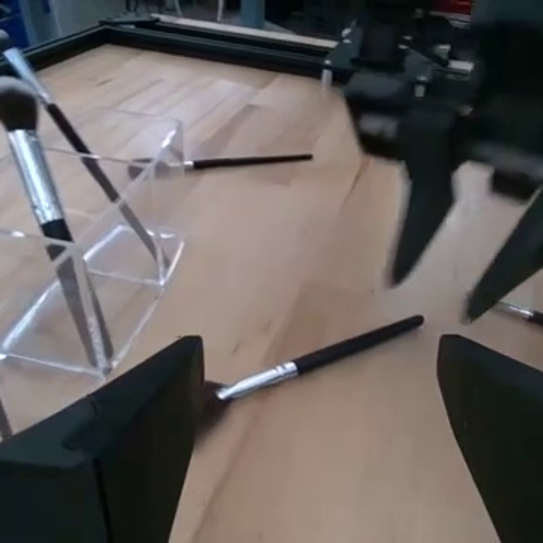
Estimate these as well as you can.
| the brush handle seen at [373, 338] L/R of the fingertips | right |
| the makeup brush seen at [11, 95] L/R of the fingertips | left |
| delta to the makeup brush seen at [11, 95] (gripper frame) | 0.13 m to the left; 0.06 m up; 0.14 m forward |
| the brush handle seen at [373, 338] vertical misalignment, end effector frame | 0.06 m down |
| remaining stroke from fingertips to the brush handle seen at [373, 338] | 0.13 m |
